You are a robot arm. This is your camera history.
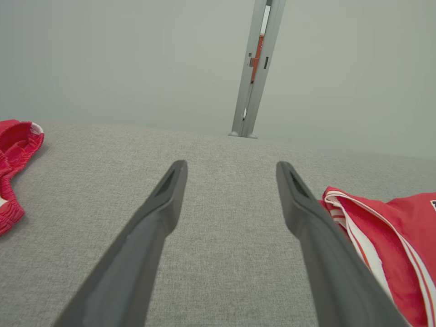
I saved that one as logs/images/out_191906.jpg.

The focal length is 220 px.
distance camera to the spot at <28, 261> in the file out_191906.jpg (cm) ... 18.8
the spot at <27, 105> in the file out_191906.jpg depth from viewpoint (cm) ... 68.8
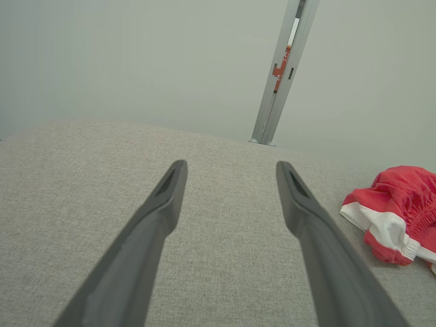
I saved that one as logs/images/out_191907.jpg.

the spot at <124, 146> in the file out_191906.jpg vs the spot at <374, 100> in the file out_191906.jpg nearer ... spot at <124, 146> in the file out_191906.jpg
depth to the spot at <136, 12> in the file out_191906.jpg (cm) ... 57.6
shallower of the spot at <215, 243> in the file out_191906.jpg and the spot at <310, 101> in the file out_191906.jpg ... spot at <215, 243> in the file out_191906.jpg
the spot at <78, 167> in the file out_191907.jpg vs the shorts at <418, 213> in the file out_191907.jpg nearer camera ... shorts at <418, 213> in the file out_191907.jpg
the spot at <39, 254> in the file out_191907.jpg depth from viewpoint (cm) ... 19.5
